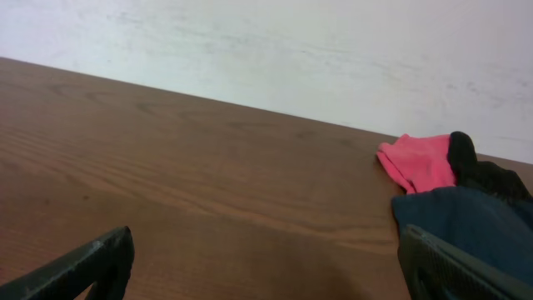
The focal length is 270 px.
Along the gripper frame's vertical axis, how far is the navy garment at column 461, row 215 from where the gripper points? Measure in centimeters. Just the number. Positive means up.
-13.5
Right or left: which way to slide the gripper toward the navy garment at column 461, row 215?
right
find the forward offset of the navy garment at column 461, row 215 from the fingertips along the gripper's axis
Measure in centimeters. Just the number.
18.9
